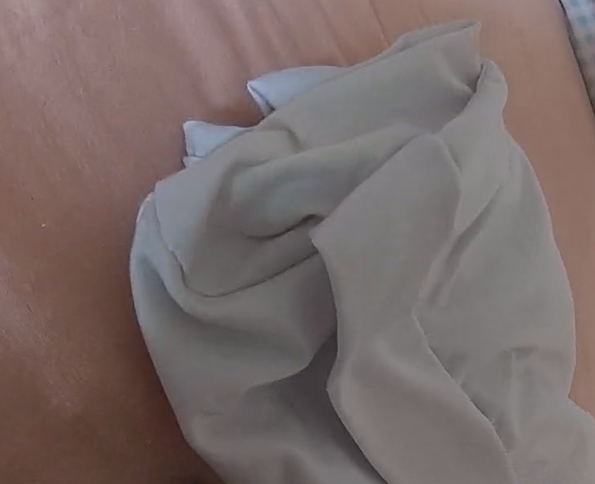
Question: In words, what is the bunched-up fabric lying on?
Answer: The bunched-up fabric is lying on a brownish-orange surface.

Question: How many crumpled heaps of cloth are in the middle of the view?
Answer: There is one crumpled heap of cloth.

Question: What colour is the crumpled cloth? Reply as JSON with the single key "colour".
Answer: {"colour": "grey"}

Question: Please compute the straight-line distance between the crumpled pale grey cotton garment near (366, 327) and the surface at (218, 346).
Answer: Around 0.035 metres

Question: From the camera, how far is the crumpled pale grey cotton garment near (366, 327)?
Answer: Around 0.110 metres

